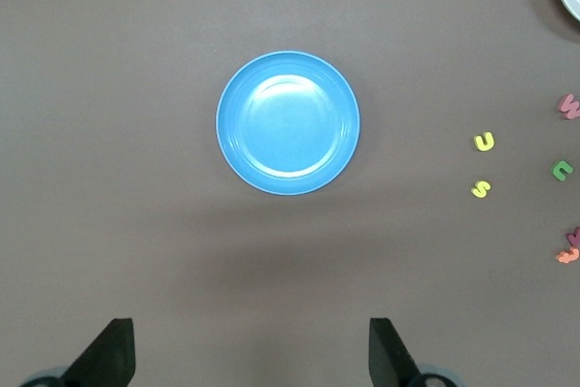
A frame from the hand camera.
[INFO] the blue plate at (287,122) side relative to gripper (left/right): Right.
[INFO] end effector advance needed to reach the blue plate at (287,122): 41.5 centimetres.
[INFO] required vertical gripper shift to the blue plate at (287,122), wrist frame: 10.2 centimetres up.
